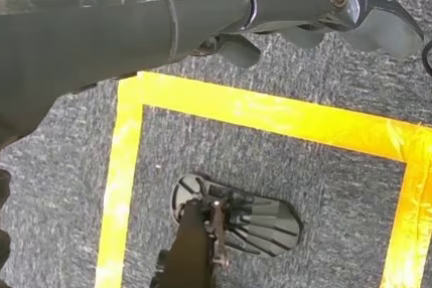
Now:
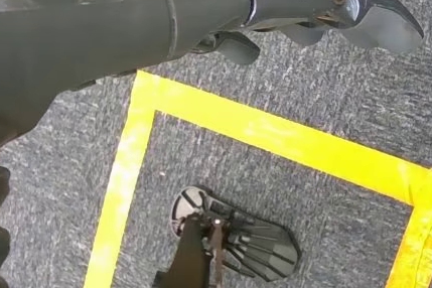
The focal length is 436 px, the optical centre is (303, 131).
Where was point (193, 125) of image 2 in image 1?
[183, 114]
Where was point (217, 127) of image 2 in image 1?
[205, 112]
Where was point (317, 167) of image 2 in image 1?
[308, 138]
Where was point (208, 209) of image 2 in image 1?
[207, 194]
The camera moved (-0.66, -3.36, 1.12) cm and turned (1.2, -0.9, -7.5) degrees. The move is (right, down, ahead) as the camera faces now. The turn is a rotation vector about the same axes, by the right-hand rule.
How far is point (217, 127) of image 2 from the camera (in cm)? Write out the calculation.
In image 1: (205, 112)
Lens distortion: small
With the camera's turn undone = (205, 112) rotated by (-1.2, 0.9, 7.5) degrees = (215, 109)
Disparity in y = 109 - 127 = -18 px
Pixels from centre = 109 - 131 = -22 px
Depth = (focal length * move down - pixels from centre * move ahead) / disparity = (436 * (-3.36) - (-22) * 1.12) / (-18) = (-1464.96 - (-24.64)) / (-18) = -1440.32 / (-18) = 80.0 cm
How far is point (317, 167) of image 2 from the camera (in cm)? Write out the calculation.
In image 1: (308, 138)
Lens distortion: small
With the camera's turn undone = (308, 138) rotated by (-1.2, 0.9, 7.5) degrees = (313, 148)
Disparity in y = 148 - 167 = -19 px
Pixels from centre = 148 - 131 = 17 px
Depth = (focal length * move down - pixels from centre * move ahead) / disparity = (436 * (-3.36) - 17 * 1.12) / (-19) = (-1464.96 - 19.04) / (-19) = -1484 / (-19) = 78.1 cm
